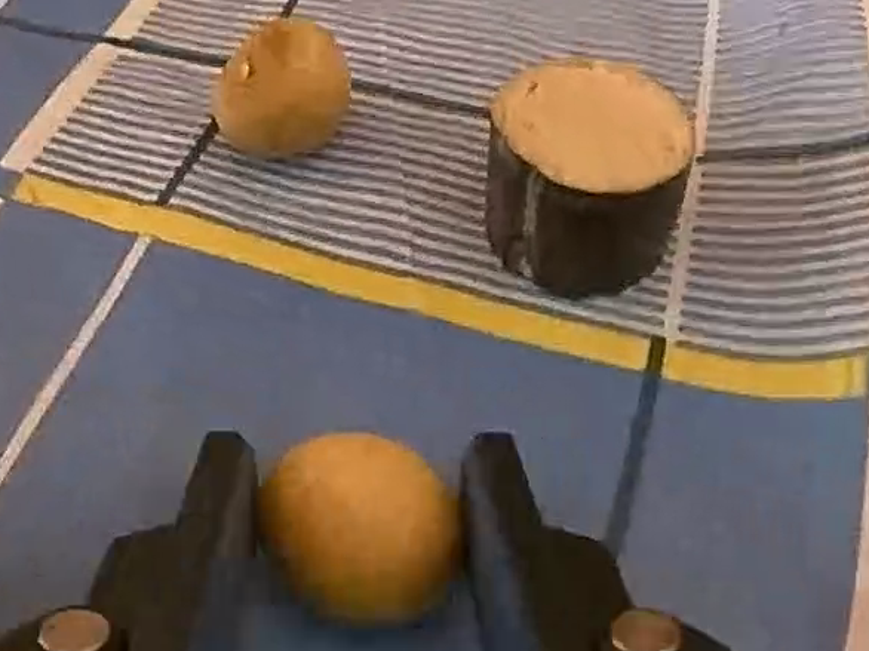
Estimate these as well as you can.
[request] Would a small pan to the left move the small tan fruit located at x=281, y=95 closer to the edge of the picture?
[reply] No.
[request] A rope from the camera is just long enough to reach the small tan fruit located at x=281, y=95. Would it reach the yellow round fruit located at x=355, y=516 too?
[reply] Yes.
